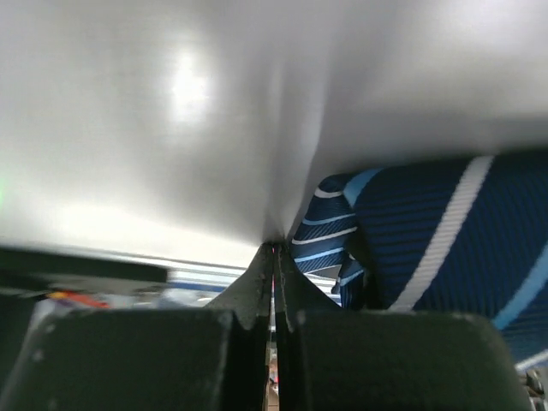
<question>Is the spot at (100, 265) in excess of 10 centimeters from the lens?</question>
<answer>Yes</answer>
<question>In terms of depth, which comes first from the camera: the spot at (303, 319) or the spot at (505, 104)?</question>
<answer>The spot at (303, 319) is the nearer one.</answer>
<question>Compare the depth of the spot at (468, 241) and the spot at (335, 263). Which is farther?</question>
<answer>My answer is the spot at (335, 263).</answer>
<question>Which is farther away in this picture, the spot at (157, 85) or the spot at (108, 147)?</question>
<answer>Probably the spot at (108, 147).</answer>
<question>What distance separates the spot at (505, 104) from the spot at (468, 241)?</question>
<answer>I get 3.3 centimeters.</answer>
